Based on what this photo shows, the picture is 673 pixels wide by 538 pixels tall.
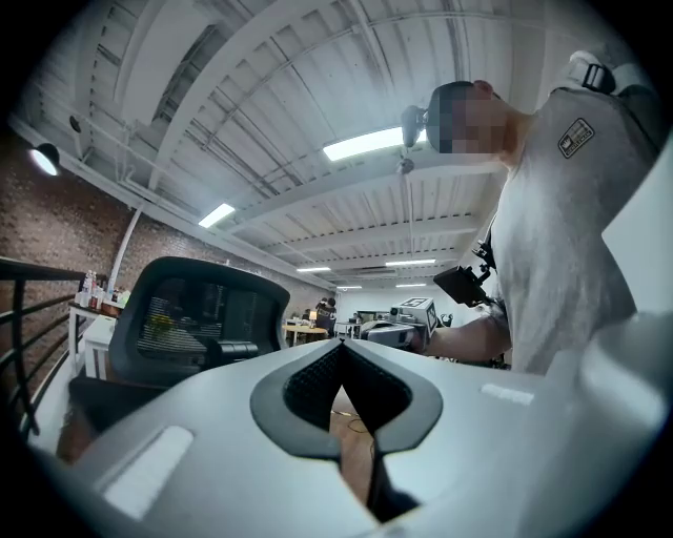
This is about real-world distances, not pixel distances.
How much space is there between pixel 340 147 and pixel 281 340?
142.3 centimetres

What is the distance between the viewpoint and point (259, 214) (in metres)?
2.696

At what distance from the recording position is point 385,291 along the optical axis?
15.842 feet

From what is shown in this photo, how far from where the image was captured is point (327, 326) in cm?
335.1

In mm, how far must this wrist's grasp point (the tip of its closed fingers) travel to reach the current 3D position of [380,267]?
4936

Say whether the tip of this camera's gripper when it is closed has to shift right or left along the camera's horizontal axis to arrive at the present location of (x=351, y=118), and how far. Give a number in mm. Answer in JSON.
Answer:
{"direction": "right", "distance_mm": 130}

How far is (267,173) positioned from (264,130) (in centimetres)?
72.8

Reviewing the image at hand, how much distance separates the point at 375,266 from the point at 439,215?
8.062ft

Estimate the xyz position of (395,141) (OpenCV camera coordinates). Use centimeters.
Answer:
(46.3, -100.3, 105.6)

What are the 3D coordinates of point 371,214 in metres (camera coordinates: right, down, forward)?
(0.650, -0.987, 3.019)

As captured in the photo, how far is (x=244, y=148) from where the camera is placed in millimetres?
1652

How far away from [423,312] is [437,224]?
3.295 m

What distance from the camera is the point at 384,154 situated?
68.82 inches

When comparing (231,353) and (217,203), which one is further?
(217,203)

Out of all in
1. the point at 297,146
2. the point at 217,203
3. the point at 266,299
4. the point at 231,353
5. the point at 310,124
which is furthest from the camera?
the point at 217,203

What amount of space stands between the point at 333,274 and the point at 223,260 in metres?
3.363

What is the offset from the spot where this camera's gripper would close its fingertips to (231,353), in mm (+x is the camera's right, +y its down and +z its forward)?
(-161, 74, 75)

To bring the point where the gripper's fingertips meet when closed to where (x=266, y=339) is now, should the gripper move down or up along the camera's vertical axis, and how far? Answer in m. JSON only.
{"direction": "down", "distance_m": 0.116}

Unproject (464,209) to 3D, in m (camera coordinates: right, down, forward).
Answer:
(2.395, -1.056, 2.483)

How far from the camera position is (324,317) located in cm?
340.7

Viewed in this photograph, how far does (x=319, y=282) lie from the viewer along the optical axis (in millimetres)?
5435

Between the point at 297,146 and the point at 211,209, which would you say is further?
the point at 211,209

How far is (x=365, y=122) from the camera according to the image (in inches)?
53.71

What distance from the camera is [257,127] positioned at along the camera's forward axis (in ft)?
4.577

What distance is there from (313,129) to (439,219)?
9.089 feet

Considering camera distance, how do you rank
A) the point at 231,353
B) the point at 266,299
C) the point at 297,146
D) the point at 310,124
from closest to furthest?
1. the point at 231,353
2. the point at 266,299
3. the point at 310,124
4. the point at 297,146

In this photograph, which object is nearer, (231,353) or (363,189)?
(231,353)
